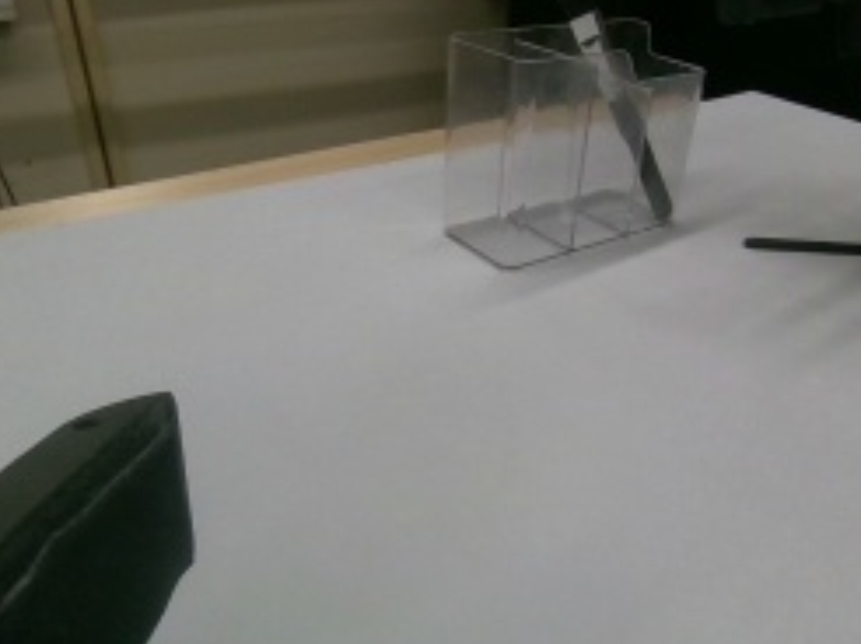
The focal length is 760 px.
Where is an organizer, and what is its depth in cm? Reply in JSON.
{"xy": [572, 120], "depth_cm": 34.8}
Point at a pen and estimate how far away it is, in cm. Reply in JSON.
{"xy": [771, 243], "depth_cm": 41.1}
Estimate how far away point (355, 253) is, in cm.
38.2
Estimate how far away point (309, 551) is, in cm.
22.1
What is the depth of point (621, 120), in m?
0.37
